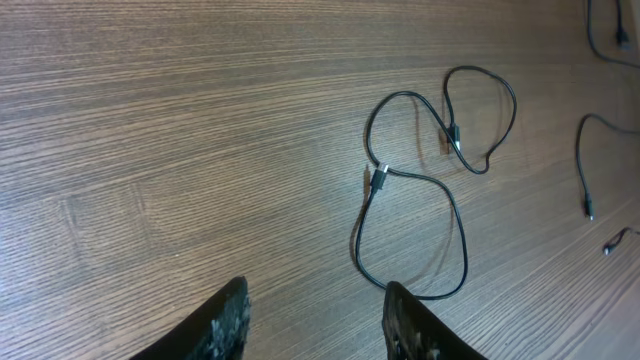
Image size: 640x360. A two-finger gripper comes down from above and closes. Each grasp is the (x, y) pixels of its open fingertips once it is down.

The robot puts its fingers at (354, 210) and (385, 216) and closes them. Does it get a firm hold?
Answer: No

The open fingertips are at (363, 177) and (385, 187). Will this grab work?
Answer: Yes

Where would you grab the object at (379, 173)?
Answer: [[361, 174], [389, 180]]

